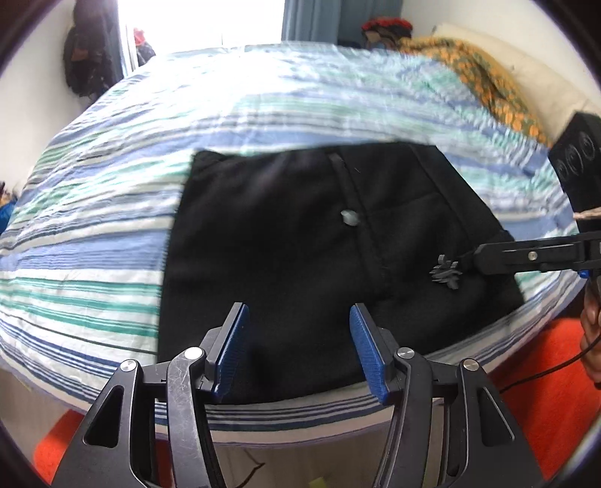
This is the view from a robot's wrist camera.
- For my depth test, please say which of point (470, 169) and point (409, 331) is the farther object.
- Point (470, 169)
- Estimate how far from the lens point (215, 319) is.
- ~0.139 m
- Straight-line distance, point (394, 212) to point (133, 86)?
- ~1.020 m
